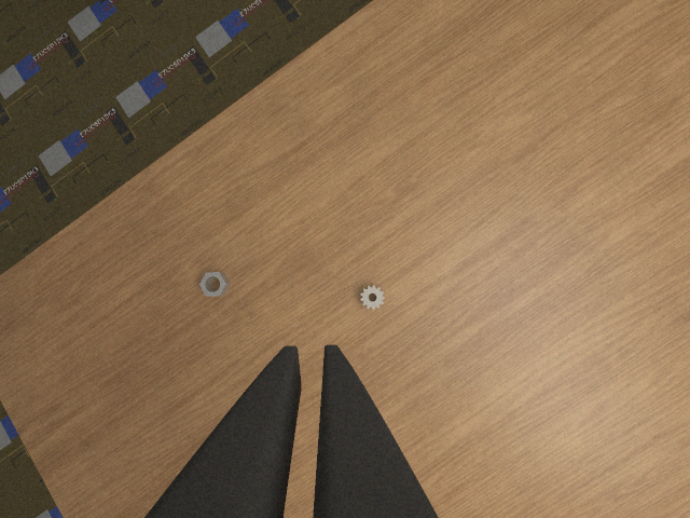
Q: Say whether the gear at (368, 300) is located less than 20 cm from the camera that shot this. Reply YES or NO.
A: NO
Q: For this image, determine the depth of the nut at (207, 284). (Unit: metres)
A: approx. 0.419 m
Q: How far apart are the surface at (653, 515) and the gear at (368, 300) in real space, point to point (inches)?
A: approx. 13.2 in
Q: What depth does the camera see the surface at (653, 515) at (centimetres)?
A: approx. 36.6 cm
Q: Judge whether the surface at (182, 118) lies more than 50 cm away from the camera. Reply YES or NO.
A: YES
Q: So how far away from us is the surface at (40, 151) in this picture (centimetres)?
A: approx. 132.7 cm
